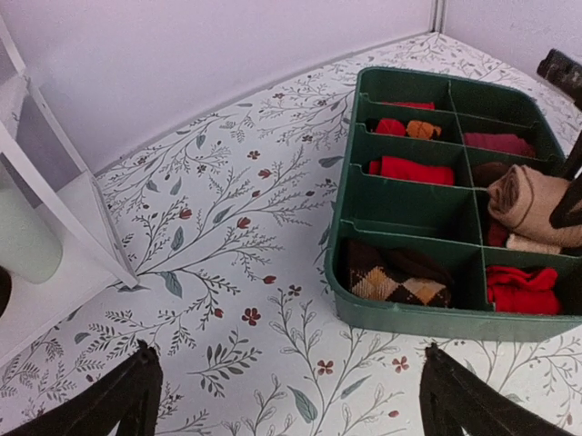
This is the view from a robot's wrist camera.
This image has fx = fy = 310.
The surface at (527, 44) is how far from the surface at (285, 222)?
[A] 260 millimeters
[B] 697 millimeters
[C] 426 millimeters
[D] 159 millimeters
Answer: B
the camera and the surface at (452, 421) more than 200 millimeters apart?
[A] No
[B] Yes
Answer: A
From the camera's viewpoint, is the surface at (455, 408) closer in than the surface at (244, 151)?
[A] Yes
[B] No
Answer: A
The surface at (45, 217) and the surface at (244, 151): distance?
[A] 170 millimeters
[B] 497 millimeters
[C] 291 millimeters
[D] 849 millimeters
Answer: C
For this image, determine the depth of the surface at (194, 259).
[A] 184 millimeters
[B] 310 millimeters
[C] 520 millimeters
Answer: B
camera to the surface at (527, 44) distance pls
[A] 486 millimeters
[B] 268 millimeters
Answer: A
